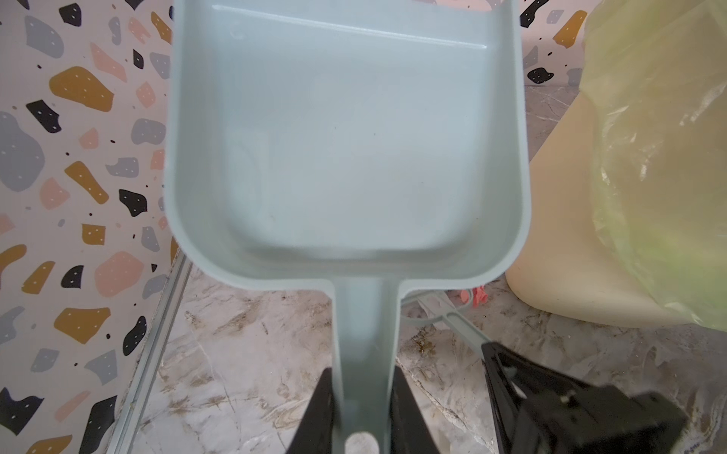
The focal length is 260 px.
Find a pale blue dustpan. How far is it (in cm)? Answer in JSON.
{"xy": [345, 150], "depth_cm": 10.8}
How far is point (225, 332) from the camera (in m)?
0.335
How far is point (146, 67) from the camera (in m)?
0.365
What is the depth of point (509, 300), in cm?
33.8
